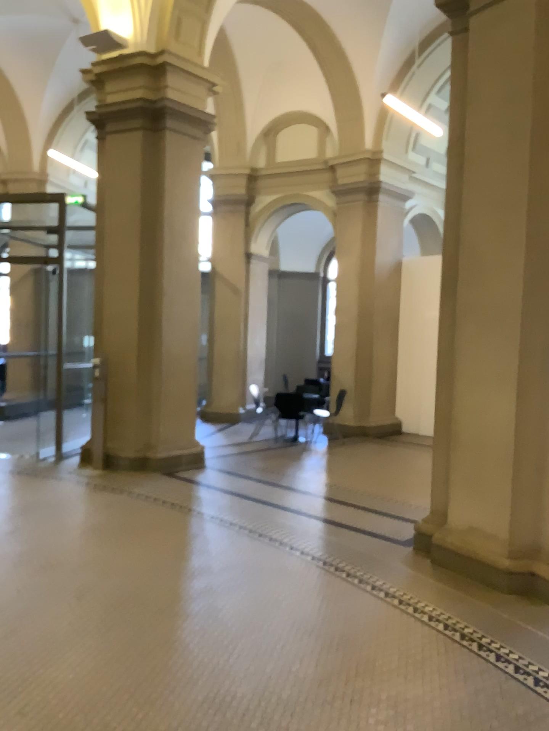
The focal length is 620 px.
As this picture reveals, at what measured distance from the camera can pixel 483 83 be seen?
422 cm

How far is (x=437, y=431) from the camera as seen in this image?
14.7ft

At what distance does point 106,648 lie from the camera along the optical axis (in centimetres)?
311

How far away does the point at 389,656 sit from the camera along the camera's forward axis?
10.3 feet

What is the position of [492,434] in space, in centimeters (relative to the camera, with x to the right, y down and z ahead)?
(145, 51, 411)

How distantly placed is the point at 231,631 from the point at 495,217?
10.0 feet

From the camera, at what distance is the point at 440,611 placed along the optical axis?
3.67 meters

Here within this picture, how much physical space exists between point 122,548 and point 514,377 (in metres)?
2.98

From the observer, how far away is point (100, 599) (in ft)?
12.0

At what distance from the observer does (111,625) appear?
335 centimetres

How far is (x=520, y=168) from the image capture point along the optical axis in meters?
3.95

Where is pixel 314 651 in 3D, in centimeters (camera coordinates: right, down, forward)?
(21, 150, 316)

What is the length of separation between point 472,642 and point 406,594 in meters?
0.63

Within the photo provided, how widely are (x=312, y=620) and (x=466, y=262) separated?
2.58 meters

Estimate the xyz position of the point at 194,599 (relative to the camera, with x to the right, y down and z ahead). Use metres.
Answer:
(-0.47, 1.45, 3.70)

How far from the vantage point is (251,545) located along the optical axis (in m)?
4.69
